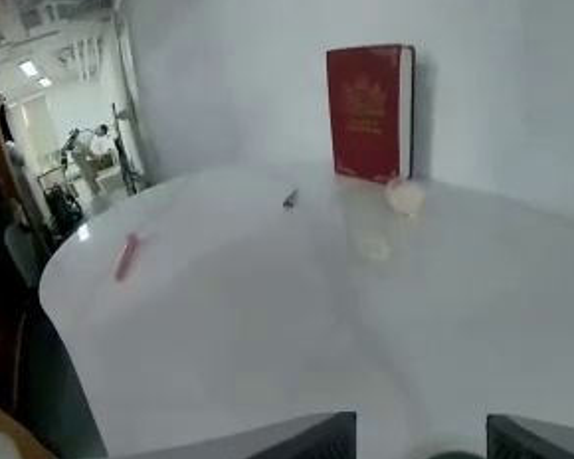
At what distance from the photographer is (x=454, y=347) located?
0.614ft

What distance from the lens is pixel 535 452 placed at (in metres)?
0.048

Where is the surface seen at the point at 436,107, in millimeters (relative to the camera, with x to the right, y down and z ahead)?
(214, -199, 416)

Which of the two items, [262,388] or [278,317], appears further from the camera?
[278,317]

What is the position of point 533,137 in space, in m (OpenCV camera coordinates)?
(0.306, -0.138, 0.298)

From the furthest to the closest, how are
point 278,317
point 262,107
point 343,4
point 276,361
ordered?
point 262,107, point 343,4, point 278,317, point 276,361

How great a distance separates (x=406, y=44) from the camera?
16.66 inches

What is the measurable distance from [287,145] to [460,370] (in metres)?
0.745

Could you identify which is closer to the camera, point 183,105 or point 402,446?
point 402,446

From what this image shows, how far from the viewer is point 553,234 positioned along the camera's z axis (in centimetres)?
26.5

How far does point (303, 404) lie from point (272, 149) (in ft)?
2.628

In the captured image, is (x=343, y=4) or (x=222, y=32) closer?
(x=343, y=4)

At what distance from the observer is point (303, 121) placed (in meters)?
0.733

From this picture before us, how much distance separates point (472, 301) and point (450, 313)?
0.026m

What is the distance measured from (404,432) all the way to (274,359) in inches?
4.55

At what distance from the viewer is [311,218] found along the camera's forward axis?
1.385ft

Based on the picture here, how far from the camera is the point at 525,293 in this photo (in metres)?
0.205

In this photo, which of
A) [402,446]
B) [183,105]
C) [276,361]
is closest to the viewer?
[402,446]

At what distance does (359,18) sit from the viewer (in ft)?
1.601

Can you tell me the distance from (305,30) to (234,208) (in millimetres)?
414

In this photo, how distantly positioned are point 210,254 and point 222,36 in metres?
0.845

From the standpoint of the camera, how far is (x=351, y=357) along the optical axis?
0.691 feet

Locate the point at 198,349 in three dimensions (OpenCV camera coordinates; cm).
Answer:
(-8.1, 10.0, 26.4)
